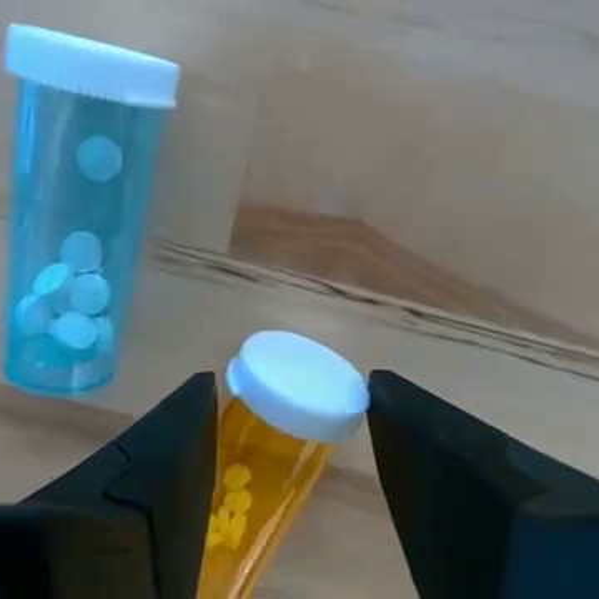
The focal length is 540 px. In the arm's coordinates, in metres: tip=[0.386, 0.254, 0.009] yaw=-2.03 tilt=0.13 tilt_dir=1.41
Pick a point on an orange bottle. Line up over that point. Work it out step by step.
Orange bottle: pixel (265, 458)
Going straight down, the gripper lands at: (302, 391)
Offset right in the image ≈ -0.007 m
Offset up in the image ≈ -0.013 m
Image right, in the arm's axes = (cos(yaw), sin(yaw)) = (cos(-2.03), sin(-2.03)) = (-0.443, -0.896)
Image up, in the arm's axes = (-sin(yaw), cos(yaw)) = (0.896, -0.443)
Move = offset right · image right + offset up · image up = -0.007 · (-0.443, -0.896) + (-0.013) · (0.896, -0.443) = (-0.009, 0.012) m
New position = tip + move = (0.386, 0.254) + (-0.009, 0.012) = (0.377, 0.266) m
Length of the move = √((-0.009)² + 0.012²) = 0.015 m
Lined up before the move (within 0.02 m)? 0.015 < 0.02, so yes
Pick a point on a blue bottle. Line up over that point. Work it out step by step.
Blue bottle: pixel (77, 225)
Going straight down, the gripper lands at: (302, 391)
Offset right in the image ≈ -0.044 m
Offset up in the image ≈ 0.033 m
Image right, in the arm's axes = (cos(yaw), sin(yaw)) = (cos(-2.03), sin(-2.03)) = (-0.443, -0.896)
Image up, in the arm's axes = (-sin(yaw), cos(yaw)) = (0.896, -0.443)
Move = offset right · image right + offset up · image up = -0.044 · (-0.443, -0.896) + 0.033 · (0.896, -0.443) = (0.049, 0.025) m
New position = tip + move = (0.386, 0.254) + (0.049, 0.025) = (0.435, 0.279) m
Length of the move = √(0.049² + 0.025²) = 0.055 m
Lined up before the move (within 0.02 m)? 0.055 ≥ 0.02, so no
